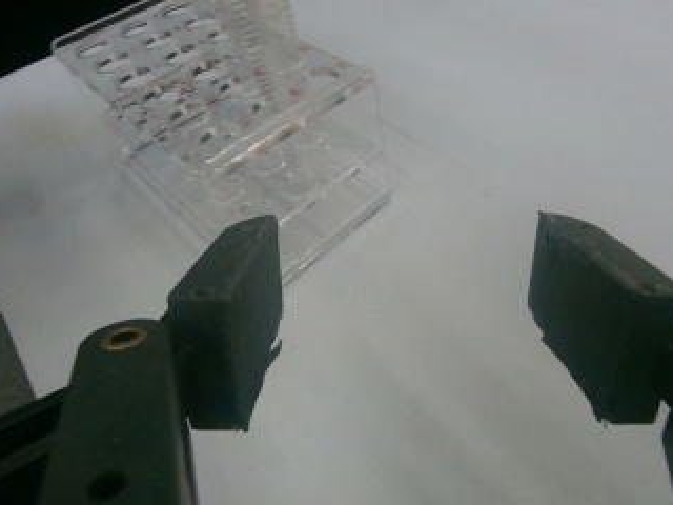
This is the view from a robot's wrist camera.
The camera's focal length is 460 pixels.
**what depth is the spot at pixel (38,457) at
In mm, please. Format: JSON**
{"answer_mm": 66}

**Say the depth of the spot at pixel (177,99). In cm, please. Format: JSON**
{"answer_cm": 19.5}

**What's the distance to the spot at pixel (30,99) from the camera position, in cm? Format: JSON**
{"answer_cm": 36.1}

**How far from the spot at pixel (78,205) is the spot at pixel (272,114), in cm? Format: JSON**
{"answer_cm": 16.0}

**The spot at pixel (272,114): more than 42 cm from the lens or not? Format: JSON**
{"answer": false}

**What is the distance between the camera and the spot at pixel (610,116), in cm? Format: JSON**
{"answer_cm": 24.3}

